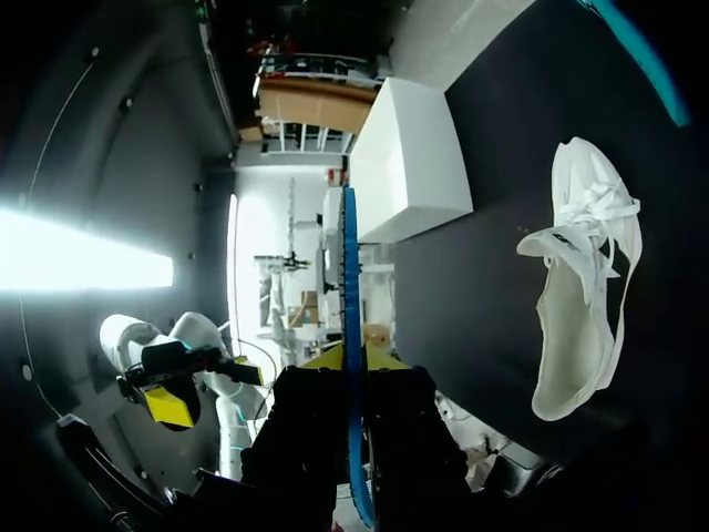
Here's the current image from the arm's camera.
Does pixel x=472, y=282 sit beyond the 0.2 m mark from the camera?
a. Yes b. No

a

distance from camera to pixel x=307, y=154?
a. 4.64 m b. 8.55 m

a

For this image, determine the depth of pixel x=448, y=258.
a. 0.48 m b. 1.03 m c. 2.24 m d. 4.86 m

a

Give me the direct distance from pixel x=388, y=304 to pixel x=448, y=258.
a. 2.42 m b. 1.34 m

a

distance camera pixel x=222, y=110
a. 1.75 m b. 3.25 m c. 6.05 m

b

